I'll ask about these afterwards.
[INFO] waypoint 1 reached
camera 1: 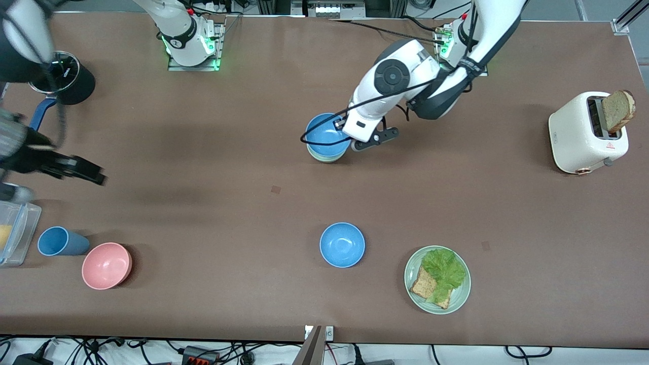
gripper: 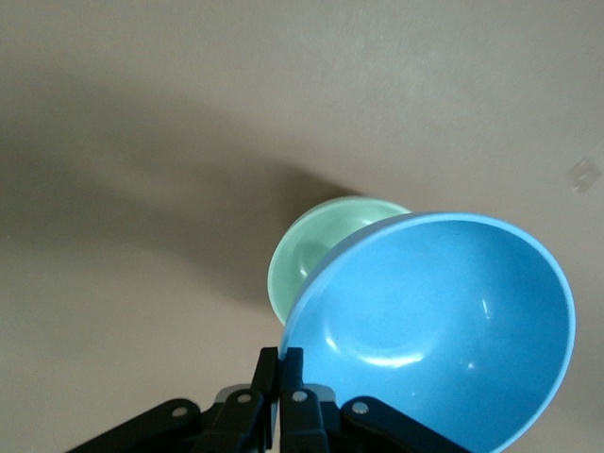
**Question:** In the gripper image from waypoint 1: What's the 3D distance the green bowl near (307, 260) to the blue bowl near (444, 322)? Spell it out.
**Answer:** Thirteen centimetres

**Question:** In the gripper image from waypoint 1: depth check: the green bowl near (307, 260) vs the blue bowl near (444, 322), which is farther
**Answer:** The green bowl

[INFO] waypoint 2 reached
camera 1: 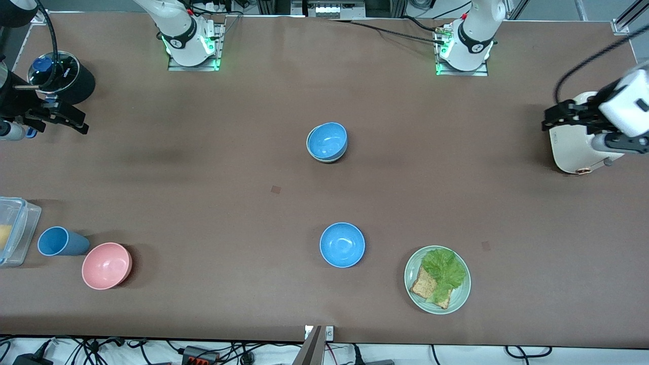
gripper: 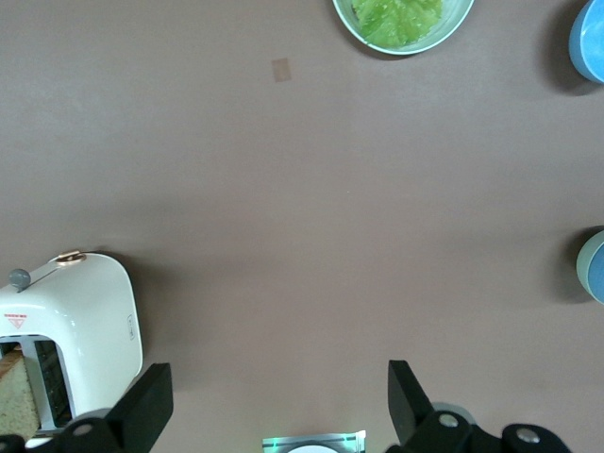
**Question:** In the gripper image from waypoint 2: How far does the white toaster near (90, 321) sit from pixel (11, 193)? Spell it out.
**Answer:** Twenty-six centimetres

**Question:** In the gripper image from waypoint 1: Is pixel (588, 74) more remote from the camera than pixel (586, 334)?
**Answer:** Nope

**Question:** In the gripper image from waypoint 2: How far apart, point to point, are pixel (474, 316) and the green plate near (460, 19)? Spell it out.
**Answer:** Forty-six centimetres

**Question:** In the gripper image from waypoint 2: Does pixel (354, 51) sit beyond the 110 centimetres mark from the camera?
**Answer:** Nope

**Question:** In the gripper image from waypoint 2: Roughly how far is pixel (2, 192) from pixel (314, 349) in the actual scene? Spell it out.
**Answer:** Fifty-five centimetres

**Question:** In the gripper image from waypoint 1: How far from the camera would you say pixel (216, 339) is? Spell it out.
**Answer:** Thirty-six centimetres

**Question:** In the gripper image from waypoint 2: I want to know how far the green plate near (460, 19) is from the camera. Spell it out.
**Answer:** Forty-eight centimetres

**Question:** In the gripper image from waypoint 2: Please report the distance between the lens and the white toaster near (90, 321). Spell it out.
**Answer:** Forty-seven centimetres

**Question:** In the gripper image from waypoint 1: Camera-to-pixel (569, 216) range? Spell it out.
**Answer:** Thirty-four centimetres

